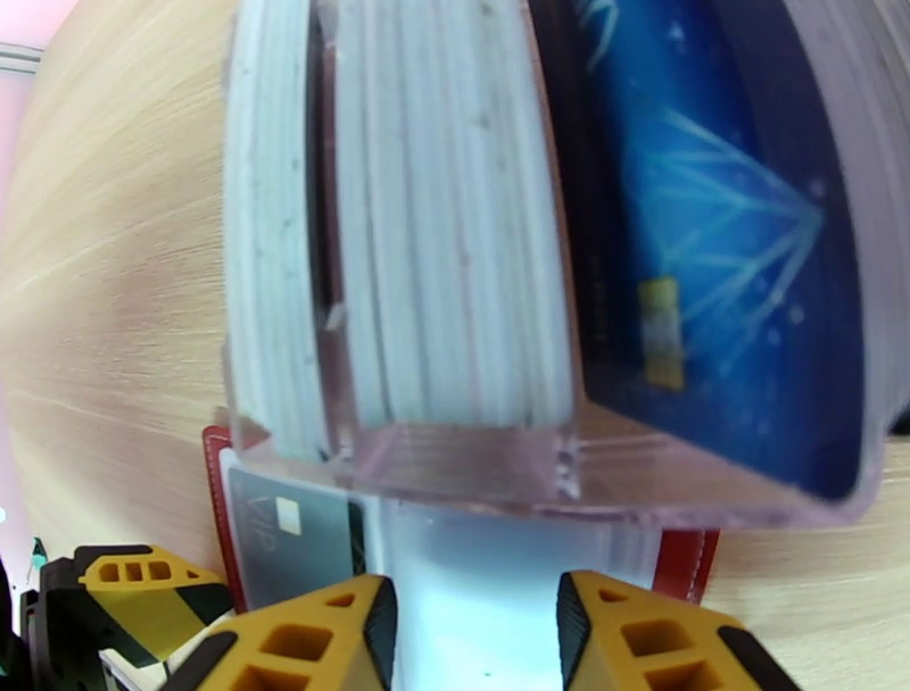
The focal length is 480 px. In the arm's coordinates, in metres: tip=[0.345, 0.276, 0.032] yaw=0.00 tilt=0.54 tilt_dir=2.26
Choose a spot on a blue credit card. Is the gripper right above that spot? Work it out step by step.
Blue credit card: at (706, 283)
Going straight down, the gripper lands at: (497, 572)
Gap right in the picture: about 0.034 m
Gap up in the picture: about 0.058 m
Picture right, in the arm's axes = (cos(yaw), sin(yaw)) = (cos(0.00), sin(0.00)) = (1.000, 0.000)
Picture up, in the arm's axes = (-sin(yaw), cos(yaw)) = (0.000, 1.000)
Move = gap right * picture right + gap up * picture up = 0.034 * (1.000, 0.000) + 0.058 * (0.000, 1.000) = (0.034, 0.058) m
New position = tip + move = (0.345, 0.276) + (0.034, 0.058) = (0.379, 0.334) m
Distance to move = sqrt(0.034^2 + 0.058^2) = 0.067 m
Lined up (within 0.02 m)? 0.067 >= 0.02, so no
